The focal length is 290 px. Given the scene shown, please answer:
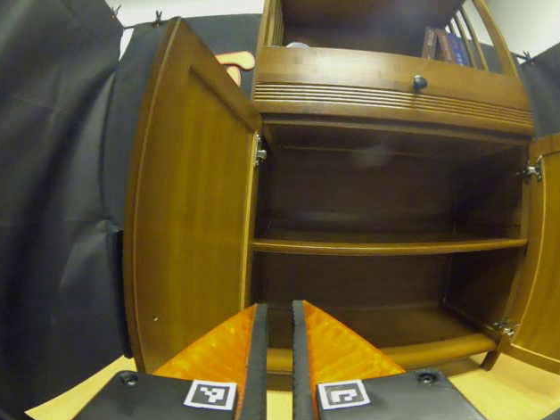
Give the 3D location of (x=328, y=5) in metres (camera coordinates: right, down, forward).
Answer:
(0.158, -0.717, 0.667)

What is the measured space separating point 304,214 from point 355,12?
2.470ft

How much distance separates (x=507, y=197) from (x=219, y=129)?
2.078 ft

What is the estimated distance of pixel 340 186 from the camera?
790 millimetres

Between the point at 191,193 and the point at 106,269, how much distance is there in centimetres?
86.5

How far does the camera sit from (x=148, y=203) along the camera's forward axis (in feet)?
0.576

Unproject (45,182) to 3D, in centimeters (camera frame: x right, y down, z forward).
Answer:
(-69.9, -6.5, 63.5)

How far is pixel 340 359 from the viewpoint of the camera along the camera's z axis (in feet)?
0.290

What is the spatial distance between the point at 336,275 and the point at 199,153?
2.220 feet

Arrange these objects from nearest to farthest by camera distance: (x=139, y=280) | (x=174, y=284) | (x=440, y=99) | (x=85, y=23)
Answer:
(x=139, y=280) → (x=174, y=284) → (x=440, y=99) → (x=85, y=23)

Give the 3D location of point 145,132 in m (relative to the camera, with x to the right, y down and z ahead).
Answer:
(-0.086, -0.054, 0.162)

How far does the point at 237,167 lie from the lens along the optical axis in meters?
0.370

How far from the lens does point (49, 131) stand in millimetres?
624

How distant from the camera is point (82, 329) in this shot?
0.745 m

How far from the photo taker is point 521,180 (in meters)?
0.449

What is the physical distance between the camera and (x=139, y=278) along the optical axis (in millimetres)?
170

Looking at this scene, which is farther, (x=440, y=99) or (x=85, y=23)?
(x=85, y=23)

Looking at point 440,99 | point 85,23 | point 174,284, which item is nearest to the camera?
point 174,284

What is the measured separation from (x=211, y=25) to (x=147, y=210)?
1.217 meters

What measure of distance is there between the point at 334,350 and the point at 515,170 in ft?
2.106

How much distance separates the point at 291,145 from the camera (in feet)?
2.347

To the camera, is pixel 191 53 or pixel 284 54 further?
pixel 284 54

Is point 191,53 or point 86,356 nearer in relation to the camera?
point 191,53
